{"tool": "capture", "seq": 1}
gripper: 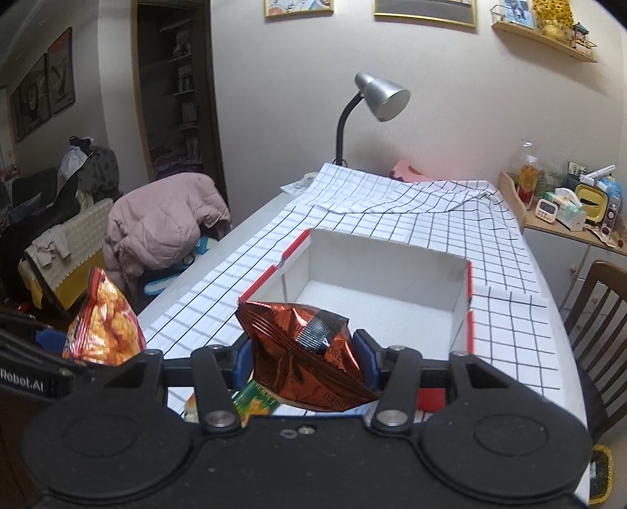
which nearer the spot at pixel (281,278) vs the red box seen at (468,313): the red box seen at (468,313)
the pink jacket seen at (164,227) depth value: 99.0 cm
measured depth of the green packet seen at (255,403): 30.1 cm
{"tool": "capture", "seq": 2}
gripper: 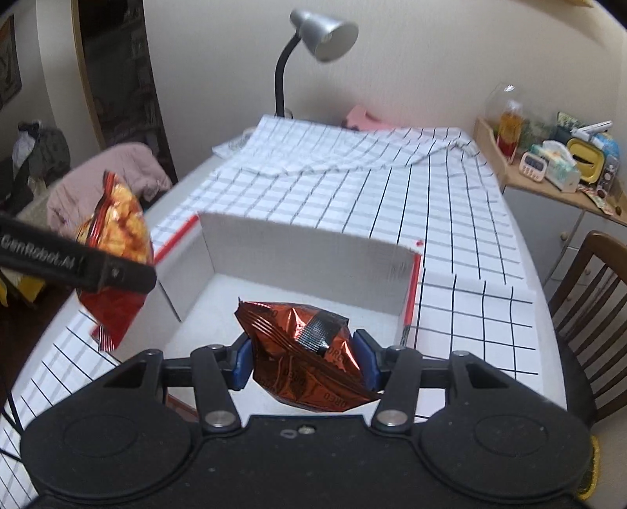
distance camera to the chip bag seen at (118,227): 15.9 cm
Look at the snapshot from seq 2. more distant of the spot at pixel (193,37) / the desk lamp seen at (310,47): the spot at pixel (193,37)
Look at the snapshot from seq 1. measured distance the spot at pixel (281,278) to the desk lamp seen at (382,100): 62.1 cm
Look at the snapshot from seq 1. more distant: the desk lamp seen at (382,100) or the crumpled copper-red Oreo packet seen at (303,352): the desk lamp
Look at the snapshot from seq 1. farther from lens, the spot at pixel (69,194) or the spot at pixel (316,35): the spot at pixel (69,194)
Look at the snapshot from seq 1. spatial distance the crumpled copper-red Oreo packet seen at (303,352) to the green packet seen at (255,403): 22.6 cm
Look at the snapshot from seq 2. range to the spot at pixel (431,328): 33.9 cm
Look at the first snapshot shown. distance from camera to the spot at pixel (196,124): 274.8 cm
